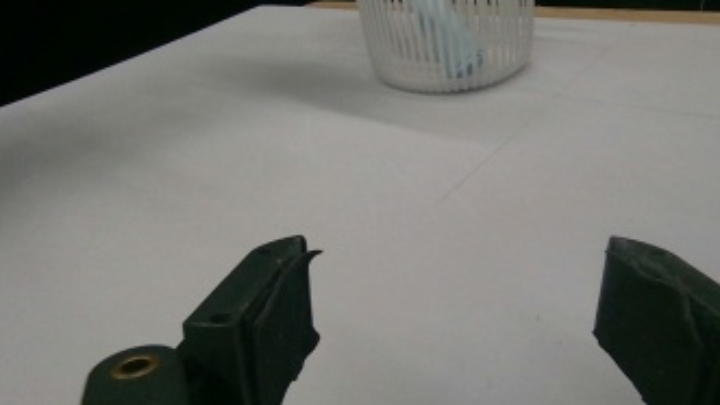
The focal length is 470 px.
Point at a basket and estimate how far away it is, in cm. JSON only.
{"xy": [447, 40], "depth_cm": 30.1}
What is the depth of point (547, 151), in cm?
25.6
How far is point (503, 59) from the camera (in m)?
0.320
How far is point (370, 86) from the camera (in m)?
0.367
